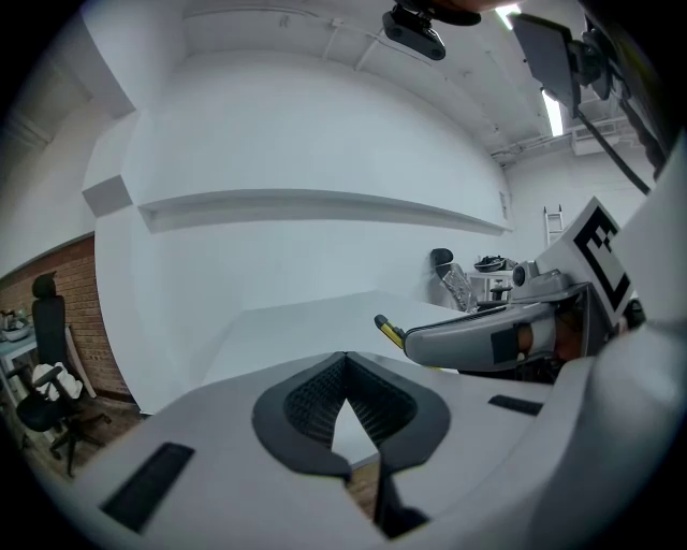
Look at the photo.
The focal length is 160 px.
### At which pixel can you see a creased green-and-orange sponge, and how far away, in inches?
I can't find the creased green-and-orange sponge in this picture.

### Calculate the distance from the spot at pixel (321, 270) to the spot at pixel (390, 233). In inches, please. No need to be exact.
27 inches

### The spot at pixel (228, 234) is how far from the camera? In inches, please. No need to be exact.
34 inches

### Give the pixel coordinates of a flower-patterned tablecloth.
I can't find the flower-patterned tablecloth in this picture.

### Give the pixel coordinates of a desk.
(312, 317)

